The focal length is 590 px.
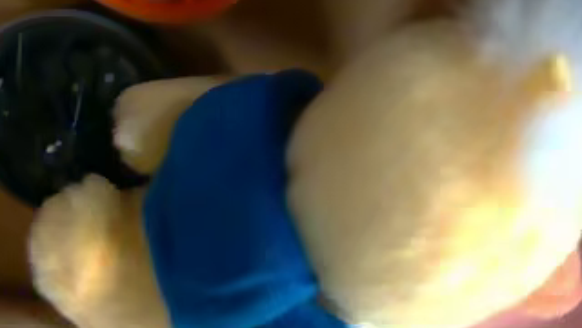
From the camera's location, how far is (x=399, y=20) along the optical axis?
156mm

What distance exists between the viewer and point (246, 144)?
96 millimetres

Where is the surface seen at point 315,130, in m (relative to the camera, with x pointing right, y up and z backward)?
(0.004, 0.005, -0.091)

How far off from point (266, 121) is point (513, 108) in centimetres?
3.9

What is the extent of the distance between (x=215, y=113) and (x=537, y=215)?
0.172ft

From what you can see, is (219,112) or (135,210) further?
(135,210)

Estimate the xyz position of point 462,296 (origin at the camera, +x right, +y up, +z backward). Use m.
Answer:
(0.025, -0.019, -0.085)

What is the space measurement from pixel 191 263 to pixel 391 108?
0.134 ft

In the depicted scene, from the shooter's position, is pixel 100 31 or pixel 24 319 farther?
pixel 24 319

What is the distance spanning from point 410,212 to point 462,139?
12mm

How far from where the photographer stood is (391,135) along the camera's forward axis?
8.2 centimetres

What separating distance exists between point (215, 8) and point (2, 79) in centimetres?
5.2

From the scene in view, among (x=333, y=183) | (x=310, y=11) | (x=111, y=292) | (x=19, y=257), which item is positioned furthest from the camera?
(x=19, y=257)

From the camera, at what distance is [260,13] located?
0.505 ft

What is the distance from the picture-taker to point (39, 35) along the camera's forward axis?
0.13m

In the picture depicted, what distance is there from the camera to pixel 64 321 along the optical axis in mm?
186

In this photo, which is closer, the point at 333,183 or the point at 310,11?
the point at 333,183

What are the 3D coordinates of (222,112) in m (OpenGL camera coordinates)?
(-0.012, 0.009, -0.100)

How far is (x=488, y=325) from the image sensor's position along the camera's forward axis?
138 mm

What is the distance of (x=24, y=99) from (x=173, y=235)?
6.2cm

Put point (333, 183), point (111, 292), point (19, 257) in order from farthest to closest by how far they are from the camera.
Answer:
point (19, 257) > point (111, 292) > point (333, 183)

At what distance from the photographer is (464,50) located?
0.256 feet

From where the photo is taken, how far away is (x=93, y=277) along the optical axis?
4.76 inches
